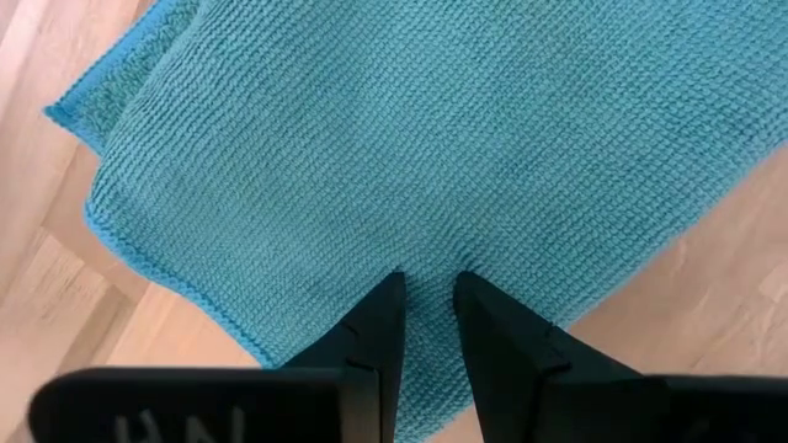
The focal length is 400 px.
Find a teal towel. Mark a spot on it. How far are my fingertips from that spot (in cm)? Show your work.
Where the fingertips would meet: pixel (434, 294), depth ~ 11.0 cm
Teal towel: pixel (340, 142), depth ~ 10.9 cm
Ahead = object depth - fingertip depth = 10.9 - 11.0 = -0.1 cm
Right of the fingertips ~ -2.6 cm
Down from the fingertips ~ -4.2 cm
Straight-line distance = sqrt(ahead**2 + right**2 + down**2) = sqrt((-0.1)**2 + (-2.6)**2 + (-4.2)**2) = 4.9 cm
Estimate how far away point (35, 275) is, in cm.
13.8
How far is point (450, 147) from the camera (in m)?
0.104
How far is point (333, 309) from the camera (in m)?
0.113
